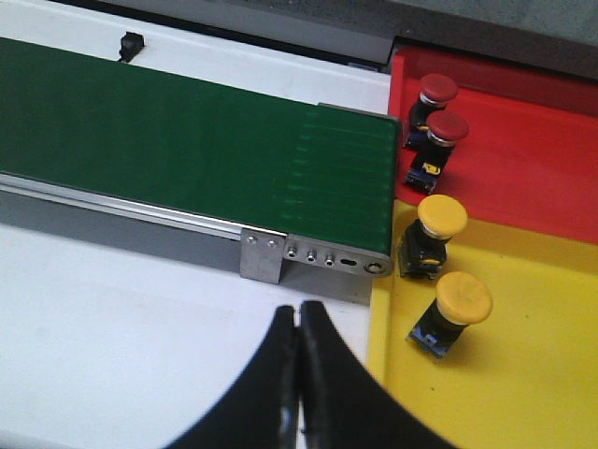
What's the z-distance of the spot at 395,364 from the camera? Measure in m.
Around 0.349 m.
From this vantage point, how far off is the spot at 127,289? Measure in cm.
It's roughly 36.6 cm from the lens.
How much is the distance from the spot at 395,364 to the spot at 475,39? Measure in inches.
14.6 in
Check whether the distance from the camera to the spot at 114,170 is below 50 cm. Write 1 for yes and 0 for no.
1
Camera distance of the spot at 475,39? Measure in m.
The spot at 475,39 sits about 0.516 m away.
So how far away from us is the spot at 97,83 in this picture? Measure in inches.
Somewhere near 15.8 in.
